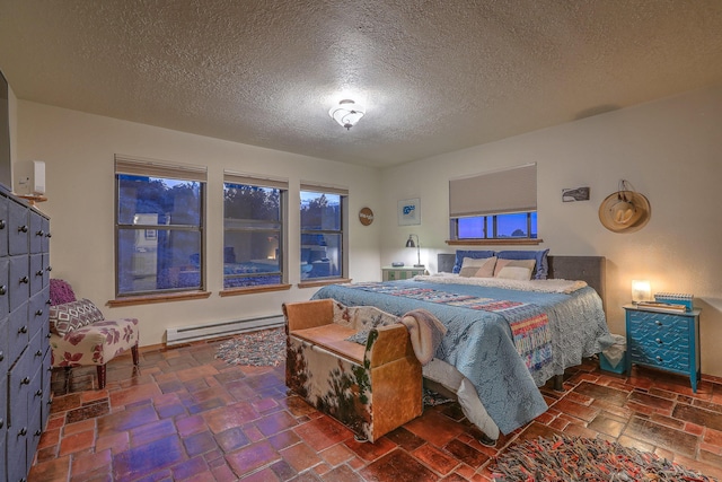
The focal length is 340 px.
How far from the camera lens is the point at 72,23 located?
203 cm

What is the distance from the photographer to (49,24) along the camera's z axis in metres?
2.04

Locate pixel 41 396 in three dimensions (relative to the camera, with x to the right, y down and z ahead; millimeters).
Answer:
(-1878, 914, 2008)

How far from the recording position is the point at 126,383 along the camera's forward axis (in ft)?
9.54

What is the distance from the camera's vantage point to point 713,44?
227cm

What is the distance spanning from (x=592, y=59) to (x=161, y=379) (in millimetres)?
4253

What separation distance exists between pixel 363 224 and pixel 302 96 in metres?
3.04

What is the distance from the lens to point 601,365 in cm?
313

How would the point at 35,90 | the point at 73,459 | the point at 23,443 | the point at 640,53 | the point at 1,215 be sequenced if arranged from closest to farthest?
the point at 1,215, the point at 23,443, the point at 73,459, the point at 640,53, the point at 35,90

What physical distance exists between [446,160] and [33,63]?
14.6 feet

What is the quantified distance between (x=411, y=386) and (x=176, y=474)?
1362 millimetres

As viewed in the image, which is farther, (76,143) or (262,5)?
(76,143)

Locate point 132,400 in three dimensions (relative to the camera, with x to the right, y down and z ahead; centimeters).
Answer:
(-173, 121, 259)

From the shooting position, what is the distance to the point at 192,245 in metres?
4.27

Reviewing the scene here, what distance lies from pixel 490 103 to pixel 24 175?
372cm

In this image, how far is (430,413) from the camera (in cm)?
235

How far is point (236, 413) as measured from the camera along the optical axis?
238 cm

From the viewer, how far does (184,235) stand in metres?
4.22

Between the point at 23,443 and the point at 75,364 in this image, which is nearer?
the point at 23,443

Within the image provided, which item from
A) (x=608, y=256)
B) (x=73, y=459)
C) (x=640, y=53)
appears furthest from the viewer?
(x=608, y=256)

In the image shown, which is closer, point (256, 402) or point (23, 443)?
point (23, 443)

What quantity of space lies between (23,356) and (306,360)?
5.03 feet

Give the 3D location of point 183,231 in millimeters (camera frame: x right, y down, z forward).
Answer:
(-2185, -111, 4203)
